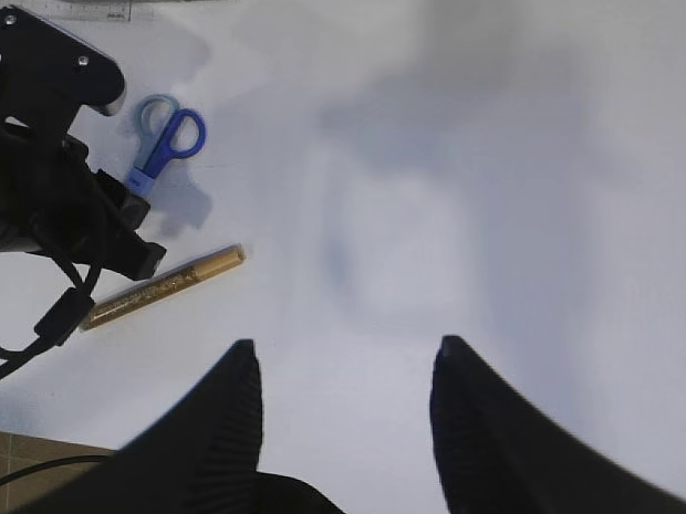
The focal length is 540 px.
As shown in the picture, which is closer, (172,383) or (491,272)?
(491,272)

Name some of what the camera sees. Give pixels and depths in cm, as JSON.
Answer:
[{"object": "scissors", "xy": [168, 136], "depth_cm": 38.2}]

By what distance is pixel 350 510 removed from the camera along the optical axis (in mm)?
375

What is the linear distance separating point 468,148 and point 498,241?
0.063 meters

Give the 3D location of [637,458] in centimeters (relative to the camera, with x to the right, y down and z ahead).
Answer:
(18.2, 12.4, 34.1)

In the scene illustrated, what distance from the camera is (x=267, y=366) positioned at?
1.251ft

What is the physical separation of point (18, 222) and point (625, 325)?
1.111 ft

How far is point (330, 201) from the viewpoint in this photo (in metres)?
0.368

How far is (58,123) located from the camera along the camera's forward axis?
241 millimetres

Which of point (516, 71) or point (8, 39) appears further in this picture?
point (516, 71)

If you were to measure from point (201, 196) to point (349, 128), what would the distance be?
0.115 m

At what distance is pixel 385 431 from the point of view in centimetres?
36.9

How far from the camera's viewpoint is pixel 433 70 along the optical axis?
1.152ft

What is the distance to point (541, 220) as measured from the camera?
0.344 metres

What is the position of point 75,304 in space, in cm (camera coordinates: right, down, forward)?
(-13.8, 2.4, 28.4)

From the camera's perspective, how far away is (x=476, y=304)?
0.354 metres

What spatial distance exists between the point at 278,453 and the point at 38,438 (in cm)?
18.7

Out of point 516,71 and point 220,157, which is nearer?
point 516,71
